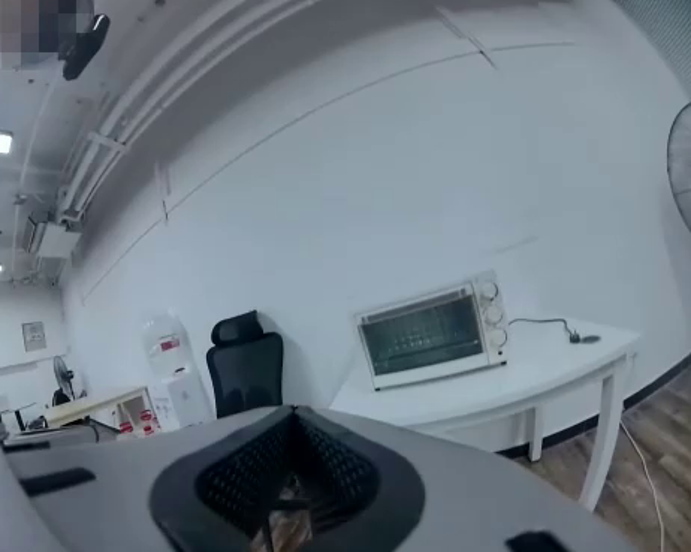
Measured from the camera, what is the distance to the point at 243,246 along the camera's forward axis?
123.1 centimetres

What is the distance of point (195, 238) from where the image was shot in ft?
4.36

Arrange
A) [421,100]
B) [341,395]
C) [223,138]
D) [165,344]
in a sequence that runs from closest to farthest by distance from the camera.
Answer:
[341,395] → [421,100] → [165,344] → [223,138]

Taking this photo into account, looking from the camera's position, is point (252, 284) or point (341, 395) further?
point (252, 284)

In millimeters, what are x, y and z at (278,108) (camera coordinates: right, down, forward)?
(-366, -1050, 1198)

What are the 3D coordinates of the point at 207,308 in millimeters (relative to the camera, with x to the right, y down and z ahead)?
(-905, 208, 1291)

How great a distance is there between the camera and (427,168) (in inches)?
39.85

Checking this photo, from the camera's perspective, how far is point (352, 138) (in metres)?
1.09

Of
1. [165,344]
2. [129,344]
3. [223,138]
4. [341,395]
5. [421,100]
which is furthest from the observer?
[129,344]

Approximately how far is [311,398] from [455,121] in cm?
159.0

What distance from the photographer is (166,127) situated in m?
1.49

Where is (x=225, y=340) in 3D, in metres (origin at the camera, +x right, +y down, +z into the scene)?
(-0.683, 0.366, 1.133)

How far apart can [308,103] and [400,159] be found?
0.65 metres

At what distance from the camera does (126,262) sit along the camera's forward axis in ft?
5.13

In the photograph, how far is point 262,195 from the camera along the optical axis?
47.49 inches

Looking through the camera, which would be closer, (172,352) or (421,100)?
(421,100)

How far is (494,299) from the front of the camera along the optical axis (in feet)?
1.79

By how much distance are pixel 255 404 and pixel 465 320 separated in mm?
1032

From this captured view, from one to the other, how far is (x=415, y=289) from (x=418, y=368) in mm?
479

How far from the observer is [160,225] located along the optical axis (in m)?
1.43

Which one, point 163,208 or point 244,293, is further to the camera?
point 163,208

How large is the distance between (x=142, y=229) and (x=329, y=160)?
174.3cm

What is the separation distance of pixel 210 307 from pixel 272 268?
1.803ft
